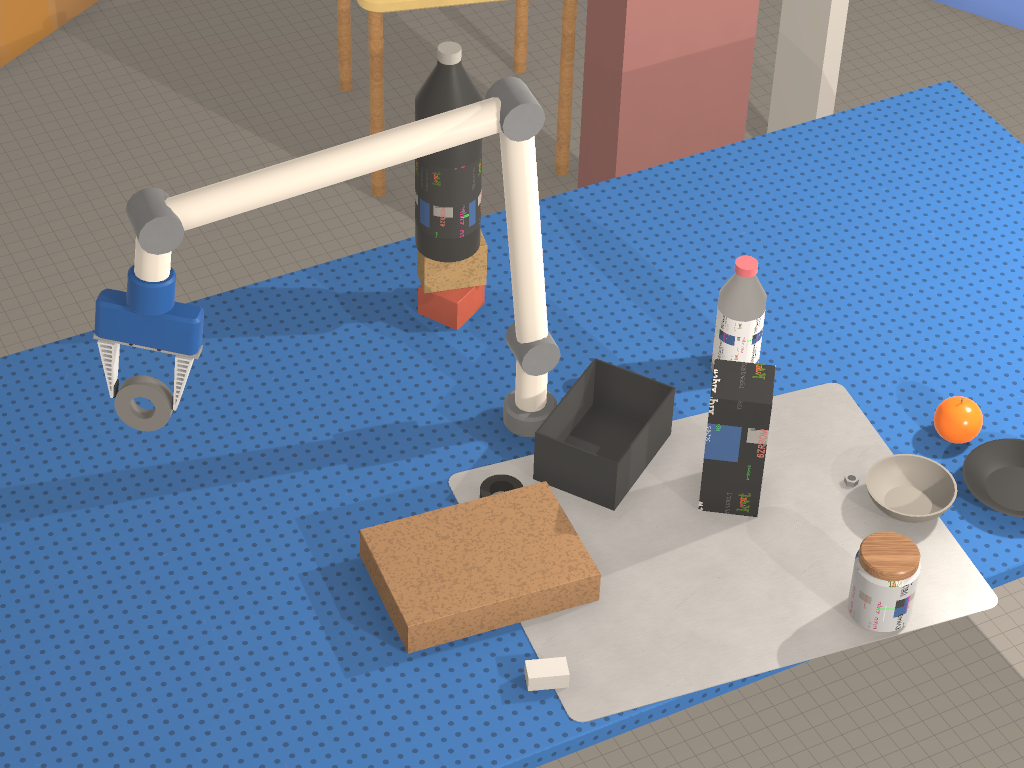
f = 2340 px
Tell me if the bowl at (911, 487) would slide into a 0.057 m opening without touching the sides. -> Nope.
How much distance separates the camera from the bowl at (911, 487)? Roughly is fine. -> Close to 3.0 m.
How far from the camera would you say the bottle at (448, 169) is? Roughly is fine. -> Its depth is about 3.0 m.
